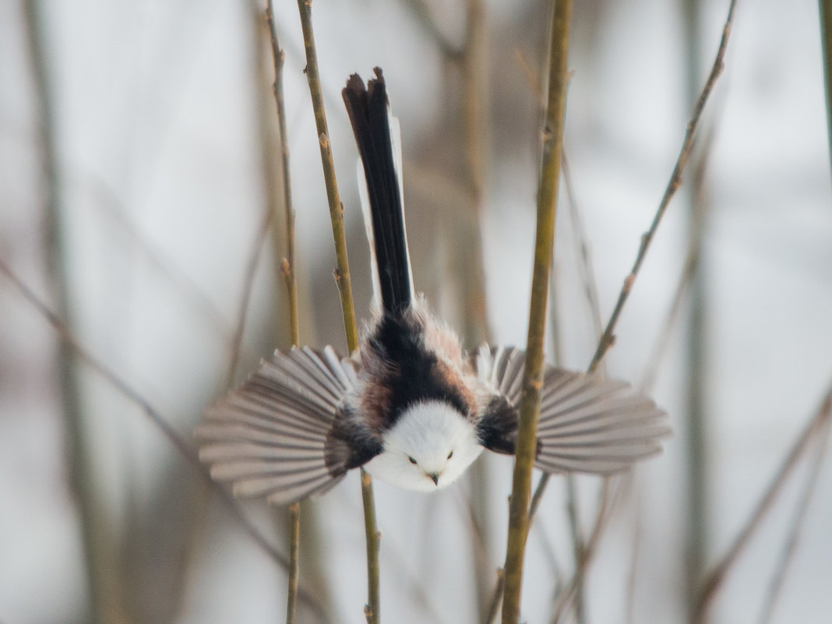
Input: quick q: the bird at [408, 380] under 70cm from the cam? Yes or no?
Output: yes
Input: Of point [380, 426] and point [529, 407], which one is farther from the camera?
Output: point [380, 426]
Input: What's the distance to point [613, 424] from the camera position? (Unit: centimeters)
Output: 38.3
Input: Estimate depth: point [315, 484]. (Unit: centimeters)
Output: 38.6
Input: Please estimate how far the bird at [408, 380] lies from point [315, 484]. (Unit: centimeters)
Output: 4.6
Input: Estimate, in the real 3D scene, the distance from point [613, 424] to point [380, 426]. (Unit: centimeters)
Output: 7.5
